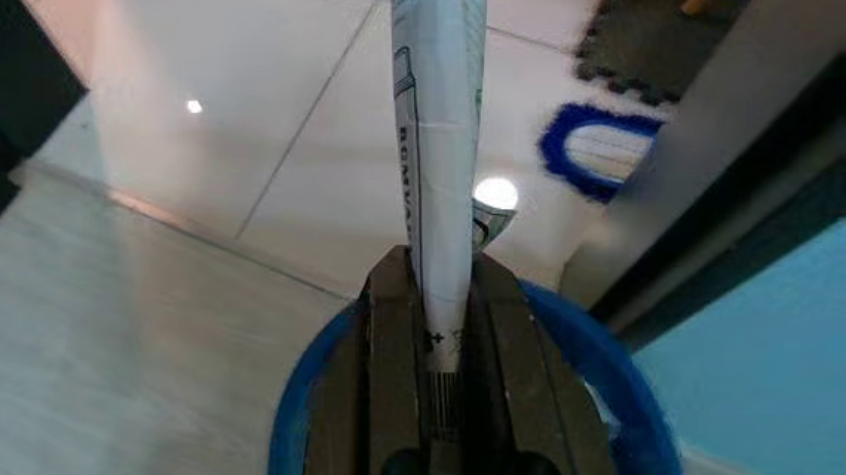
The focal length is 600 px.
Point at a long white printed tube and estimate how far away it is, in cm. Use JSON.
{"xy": [435, 113], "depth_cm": 7.8}
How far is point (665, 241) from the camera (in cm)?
37.9
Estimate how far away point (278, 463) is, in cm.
41.9
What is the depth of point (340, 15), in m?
0.97
